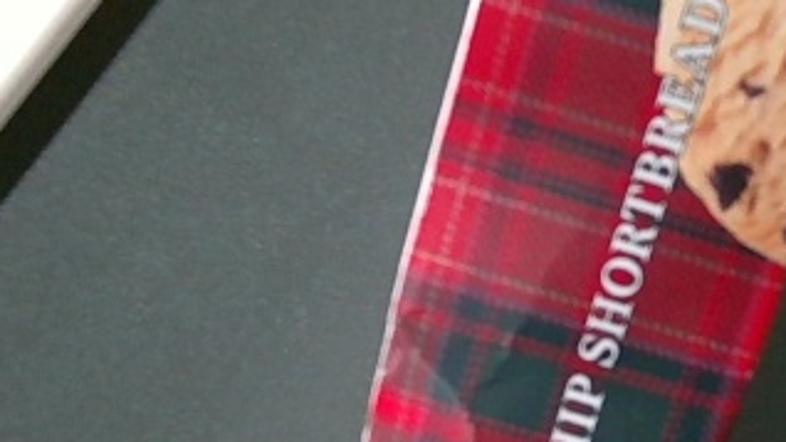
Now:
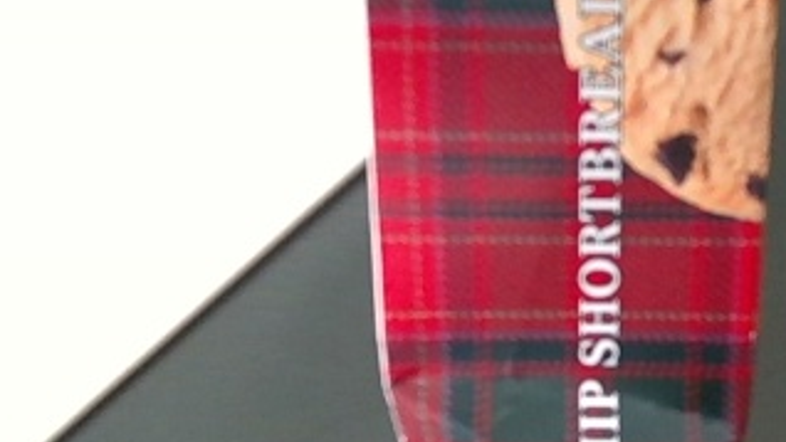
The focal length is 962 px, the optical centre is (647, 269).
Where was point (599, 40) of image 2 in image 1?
moved
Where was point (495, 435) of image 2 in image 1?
moved
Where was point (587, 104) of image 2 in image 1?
moved
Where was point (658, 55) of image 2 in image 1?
moved
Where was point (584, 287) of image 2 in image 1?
moved
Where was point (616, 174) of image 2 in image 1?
moved
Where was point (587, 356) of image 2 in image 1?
moved
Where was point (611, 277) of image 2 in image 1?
moved
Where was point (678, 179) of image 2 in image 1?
moved
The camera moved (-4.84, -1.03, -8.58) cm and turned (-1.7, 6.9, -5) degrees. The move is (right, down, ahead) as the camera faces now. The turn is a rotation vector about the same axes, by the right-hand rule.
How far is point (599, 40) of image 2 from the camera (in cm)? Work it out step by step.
Match in image 1: it moved, so can't triangulate
Depth by eye ≈ 8.6 cm
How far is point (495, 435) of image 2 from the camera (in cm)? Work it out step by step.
Match in image 1: it moved, so can't triangulate
Depth by eye ≈ 9.4 cm
